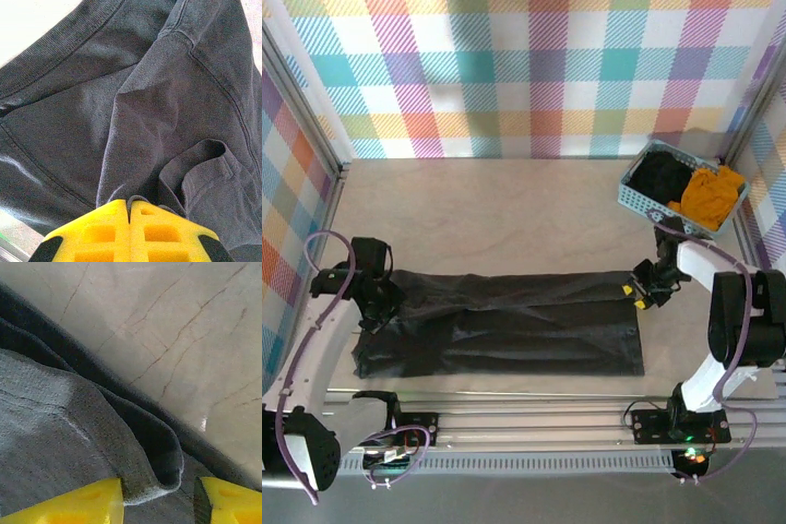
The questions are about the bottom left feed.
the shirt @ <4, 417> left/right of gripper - Left
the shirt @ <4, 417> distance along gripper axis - 15 millimeters
